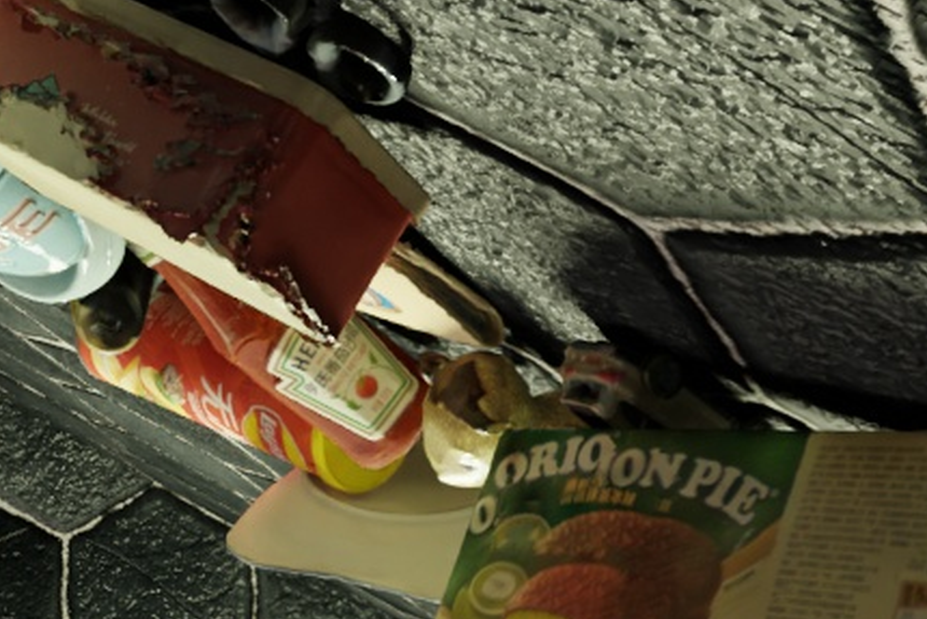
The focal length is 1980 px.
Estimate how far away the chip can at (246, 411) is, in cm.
109.8
